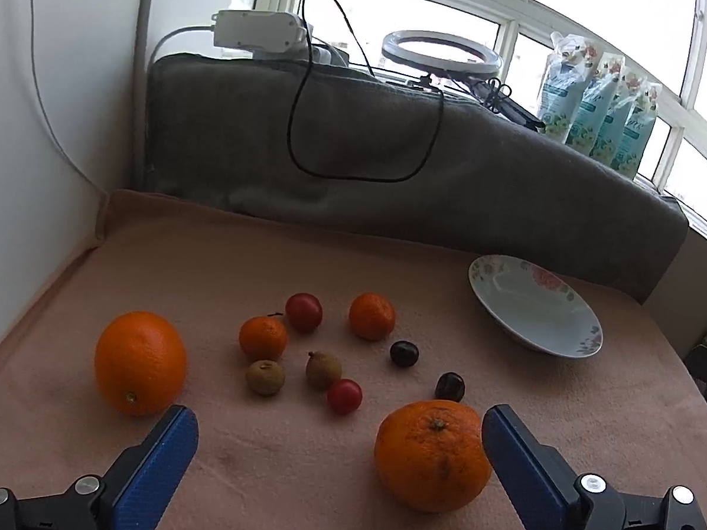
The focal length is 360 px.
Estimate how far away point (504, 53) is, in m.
0.86
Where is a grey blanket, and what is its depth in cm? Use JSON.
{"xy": [496, 186], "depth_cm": 37.6}
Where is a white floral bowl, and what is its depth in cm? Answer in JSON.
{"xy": [523, 295], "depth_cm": 40.6}
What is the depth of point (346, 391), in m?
0.24
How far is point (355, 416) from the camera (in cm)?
24.7
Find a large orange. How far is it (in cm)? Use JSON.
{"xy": [139, 351], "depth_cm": 19.1}
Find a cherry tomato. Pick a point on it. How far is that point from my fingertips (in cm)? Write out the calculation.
Where the fingertips would meet: pixel (339, 400), depth ≈ 13.1 cm
Cherry tomato: pixel (345, 393), depth ≈ 24.1 cm
Ahead = object depth - fingertip depth = 24.1 - 13.1 = 11.0 cm
Right of the fingertips ≈ 0.4 cm
Down from the fingertips ≈ 2.5 cm
Straight-line distance = √(ahead² + right² + down²) = √(11.0² + 0.4² + 2.5²) = 11.3 cm
